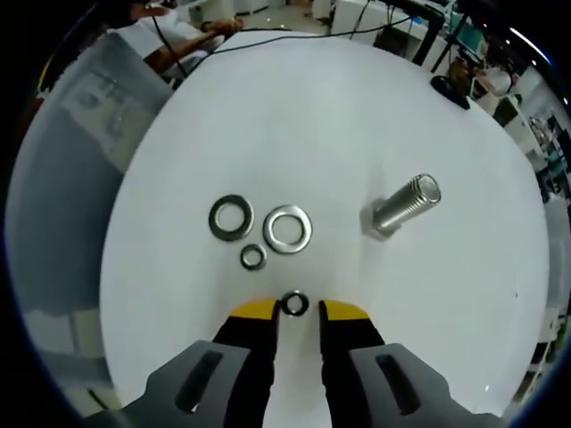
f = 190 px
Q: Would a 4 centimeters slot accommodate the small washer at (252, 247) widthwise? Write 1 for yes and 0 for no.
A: 1
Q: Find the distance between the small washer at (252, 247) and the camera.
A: roughly 13.0 centimeters
